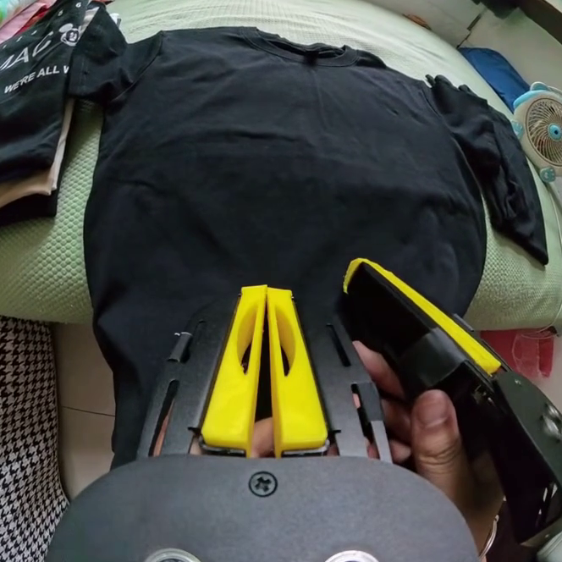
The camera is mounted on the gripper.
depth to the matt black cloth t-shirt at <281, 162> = 0.261 m
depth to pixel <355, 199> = 0.263 m
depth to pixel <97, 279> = 0.199 m
